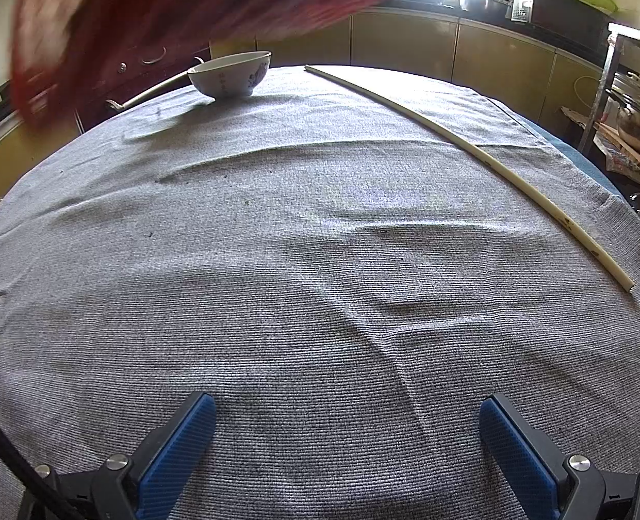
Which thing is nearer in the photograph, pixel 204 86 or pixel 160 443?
pixel 160 443

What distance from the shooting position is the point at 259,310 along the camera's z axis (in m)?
0.141

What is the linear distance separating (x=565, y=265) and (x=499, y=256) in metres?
0.048

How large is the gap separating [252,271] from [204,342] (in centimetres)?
4.4

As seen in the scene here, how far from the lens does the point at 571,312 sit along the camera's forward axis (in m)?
0.127

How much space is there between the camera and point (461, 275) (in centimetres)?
14.7

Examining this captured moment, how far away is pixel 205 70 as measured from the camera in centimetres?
32.7

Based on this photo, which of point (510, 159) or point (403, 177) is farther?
point (510, 159)

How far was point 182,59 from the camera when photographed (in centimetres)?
78.0

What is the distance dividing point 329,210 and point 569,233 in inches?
6.53

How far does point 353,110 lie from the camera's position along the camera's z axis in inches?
12.25

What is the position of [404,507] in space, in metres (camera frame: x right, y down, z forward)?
(0.027, 0.081, 0.079)

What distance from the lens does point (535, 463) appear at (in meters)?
0.055

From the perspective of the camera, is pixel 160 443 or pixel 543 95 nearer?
pixel 160 443

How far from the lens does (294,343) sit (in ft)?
0.419

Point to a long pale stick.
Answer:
[485,158]

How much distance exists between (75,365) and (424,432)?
170 millimetres

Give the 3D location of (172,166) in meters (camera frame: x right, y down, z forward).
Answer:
(-0.131, -0.086, 0.254)
